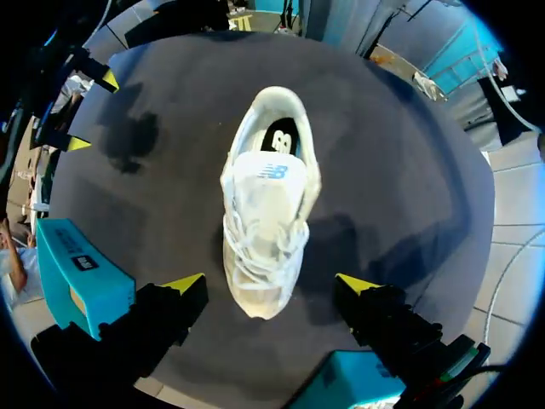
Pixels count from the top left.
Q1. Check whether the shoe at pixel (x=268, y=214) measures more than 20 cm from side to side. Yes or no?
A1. No

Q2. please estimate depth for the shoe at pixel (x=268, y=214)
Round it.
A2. Approximately 17 cm

